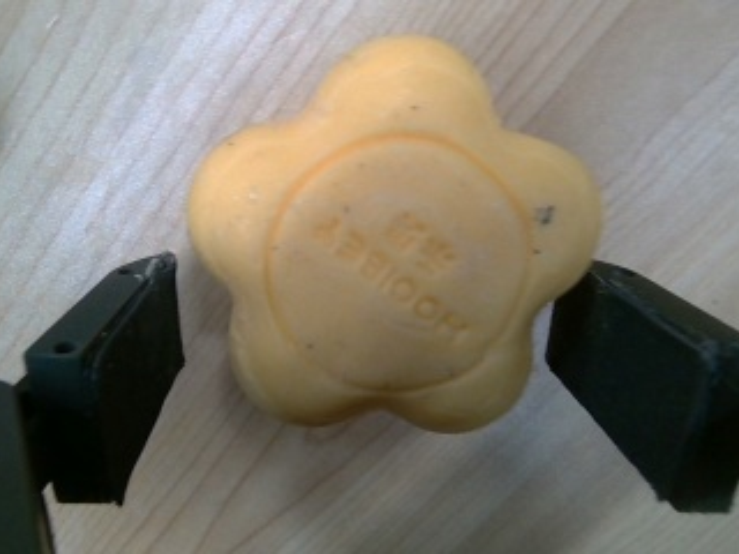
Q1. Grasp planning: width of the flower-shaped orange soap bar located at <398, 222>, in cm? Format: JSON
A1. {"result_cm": 5.3}

